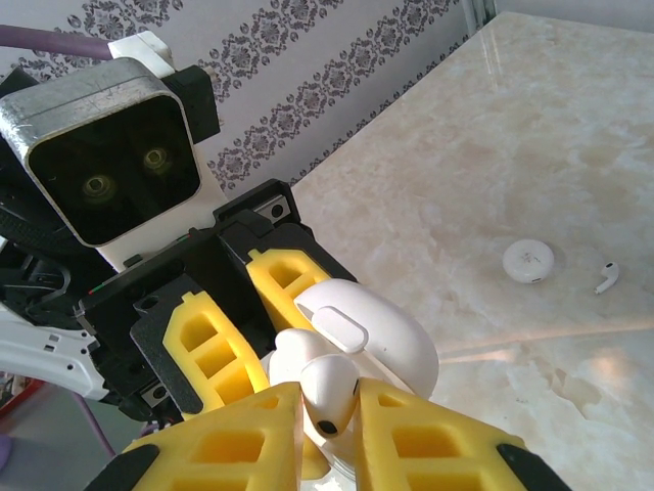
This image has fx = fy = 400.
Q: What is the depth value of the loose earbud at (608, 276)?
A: It's about 38.3 cm away.
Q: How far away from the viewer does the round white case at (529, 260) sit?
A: It's about 41.4 cm away.
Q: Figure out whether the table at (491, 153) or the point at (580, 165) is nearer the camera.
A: The point at (580, 165) is closer.
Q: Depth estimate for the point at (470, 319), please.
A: About 43.0 cm from the camera.
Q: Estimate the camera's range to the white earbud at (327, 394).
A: Estimated at 8.4 cm.
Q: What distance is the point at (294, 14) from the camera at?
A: Around 62.8 cm.
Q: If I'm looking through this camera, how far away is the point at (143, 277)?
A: About 14.0 cm.
